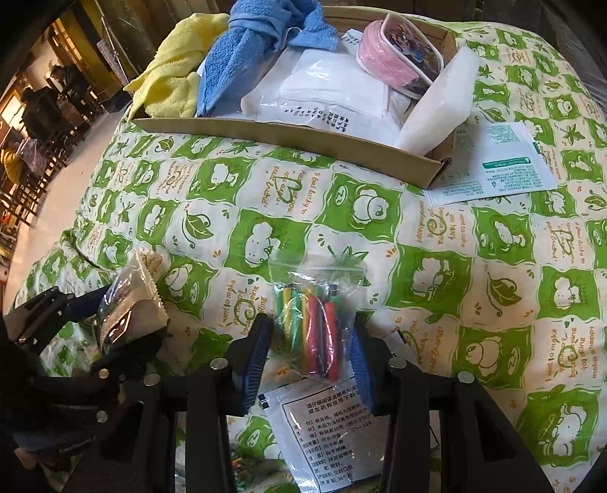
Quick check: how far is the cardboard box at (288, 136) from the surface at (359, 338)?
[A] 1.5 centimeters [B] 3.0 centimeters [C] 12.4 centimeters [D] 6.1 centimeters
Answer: C
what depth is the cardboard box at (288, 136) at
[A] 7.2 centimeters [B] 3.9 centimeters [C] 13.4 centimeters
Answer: C
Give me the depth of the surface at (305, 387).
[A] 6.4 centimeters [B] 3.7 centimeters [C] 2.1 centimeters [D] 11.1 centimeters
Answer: D
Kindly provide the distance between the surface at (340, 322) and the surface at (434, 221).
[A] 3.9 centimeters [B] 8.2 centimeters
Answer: B
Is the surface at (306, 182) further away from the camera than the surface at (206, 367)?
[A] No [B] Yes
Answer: B
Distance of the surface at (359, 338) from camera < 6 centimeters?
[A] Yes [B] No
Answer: B
